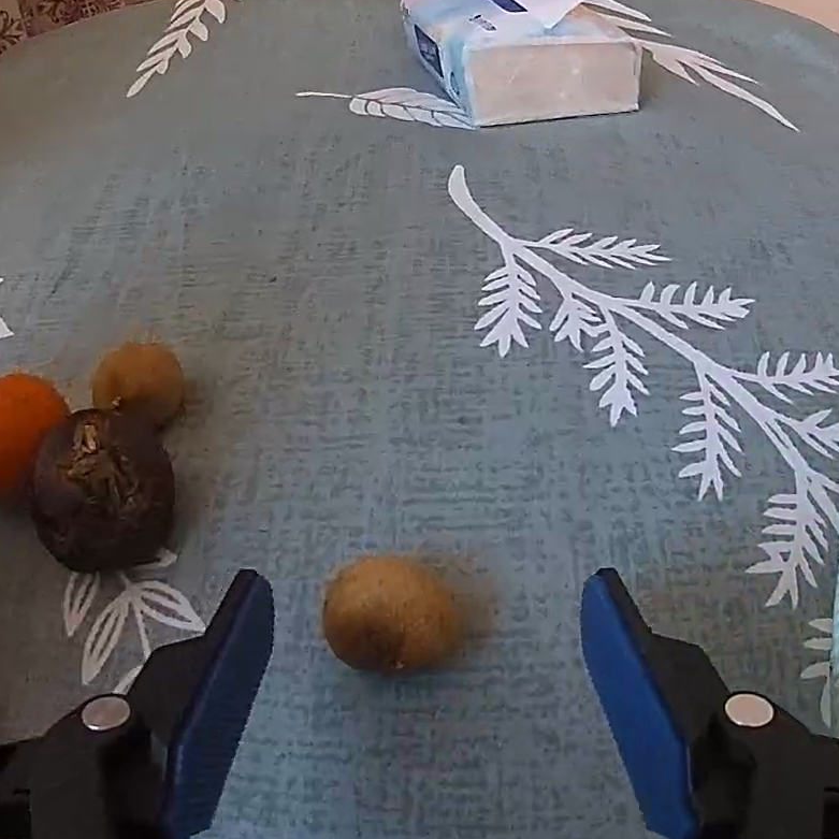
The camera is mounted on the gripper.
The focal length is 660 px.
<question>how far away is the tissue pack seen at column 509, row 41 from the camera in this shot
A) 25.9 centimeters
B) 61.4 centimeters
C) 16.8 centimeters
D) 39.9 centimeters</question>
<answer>A)</answer>
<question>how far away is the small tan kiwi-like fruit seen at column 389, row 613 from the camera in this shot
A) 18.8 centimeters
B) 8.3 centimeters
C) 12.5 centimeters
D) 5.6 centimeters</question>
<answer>C)</answer>
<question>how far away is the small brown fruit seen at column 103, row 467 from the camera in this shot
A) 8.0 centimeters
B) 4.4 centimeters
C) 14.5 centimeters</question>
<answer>C)</answer>
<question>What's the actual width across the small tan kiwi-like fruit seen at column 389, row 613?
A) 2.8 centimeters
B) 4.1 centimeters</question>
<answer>A)</answer>
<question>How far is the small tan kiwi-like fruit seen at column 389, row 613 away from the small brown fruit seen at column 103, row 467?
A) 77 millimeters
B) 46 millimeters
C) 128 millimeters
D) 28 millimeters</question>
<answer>A)</answer>
